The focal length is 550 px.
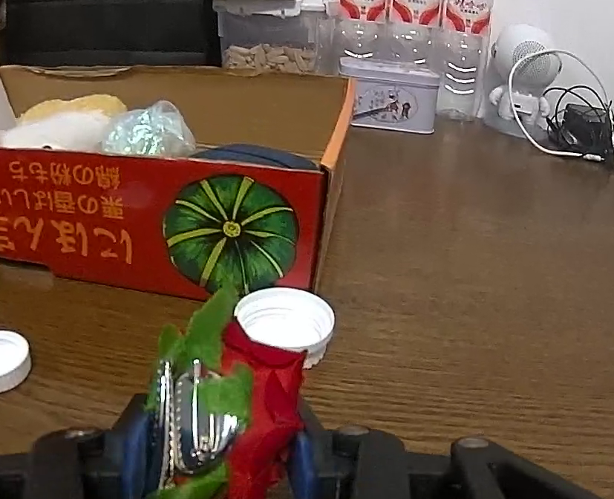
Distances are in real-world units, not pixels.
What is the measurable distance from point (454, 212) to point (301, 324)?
0.668 ft

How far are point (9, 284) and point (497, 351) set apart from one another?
0.789 feet

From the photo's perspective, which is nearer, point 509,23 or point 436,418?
point 436,418

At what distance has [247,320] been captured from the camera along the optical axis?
218mm

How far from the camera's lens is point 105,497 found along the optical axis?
0.282 feet

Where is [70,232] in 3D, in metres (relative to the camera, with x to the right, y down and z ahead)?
(-0.111, -0.009, 0.244)

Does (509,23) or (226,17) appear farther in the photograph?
(509,23)

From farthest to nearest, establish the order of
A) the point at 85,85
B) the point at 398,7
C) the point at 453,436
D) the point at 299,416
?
the point at 398,7 → the point at 85,85 → the point at 453,436 → the point at 299,416

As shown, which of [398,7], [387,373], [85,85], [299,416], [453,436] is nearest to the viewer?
[299,416]

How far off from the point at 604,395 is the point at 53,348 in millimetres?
245

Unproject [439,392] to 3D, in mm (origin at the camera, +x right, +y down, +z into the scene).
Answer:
(55, 57, 215)

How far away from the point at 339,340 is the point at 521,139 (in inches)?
18.44

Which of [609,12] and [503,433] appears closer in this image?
[503,433]

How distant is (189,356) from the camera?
0.416ft

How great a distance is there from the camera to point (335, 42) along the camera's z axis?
0.60 metres

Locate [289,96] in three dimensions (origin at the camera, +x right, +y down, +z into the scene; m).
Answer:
(-0.011, -0.120, 0.426)

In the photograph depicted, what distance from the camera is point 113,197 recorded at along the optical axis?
0.23 m

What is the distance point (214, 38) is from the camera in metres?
0.56

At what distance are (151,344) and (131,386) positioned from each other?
0.03 metres

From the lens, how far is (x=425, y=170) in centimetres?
45.8

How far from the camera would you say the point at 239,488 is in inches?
4.36

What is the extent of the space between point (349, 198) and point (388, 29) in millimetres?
311

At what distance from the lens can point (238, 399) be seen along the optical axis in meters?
0.12
